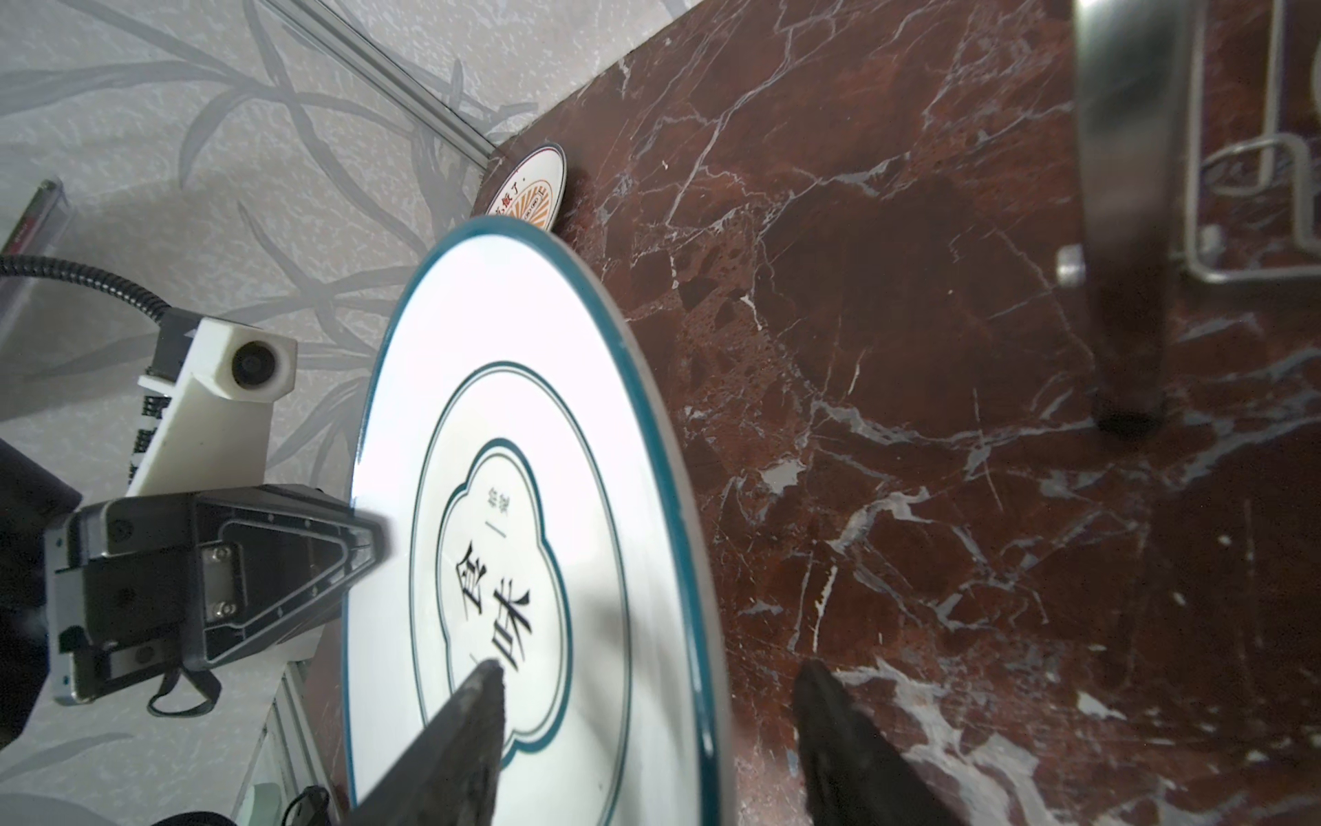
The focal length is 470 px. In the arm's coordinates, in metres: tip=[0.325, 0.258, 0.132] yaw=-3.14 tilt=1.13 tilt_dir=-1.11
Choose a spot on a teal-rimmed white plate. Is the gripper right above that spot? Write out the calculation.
Teal-rimmed white plate: at (520, 480)
Where the gripper would land: (858, 676)
Gap right in the picture ≈ -0.032 m
Gap up in the picture ≈ 0.045 m
Picture right, in the arm's axes = (cos(yaw), sin(yaw)) = (cos(-3.14), sin(-3.14)) = (-1.000, -0.002)
Picture up, in the arm's axes = (-sin(yaw), cos(yaw)) = (0.002, -1.000)
Move = gap right × picture right + gap up × picture up = -0.032 × (-1.000, -0.002) + 0.045 × (0.002, -1.000) = (0.032, -0.045) m
Target = tip + move = (0.325, 0.258) + (0.032, -0.045) = (0.357, 0.213) m
Length of the move = √(0.032² + (-0.045)²) = 0.055 m
Lined up (within 0.02 m)? 0.055 ≥ 0.02, so no
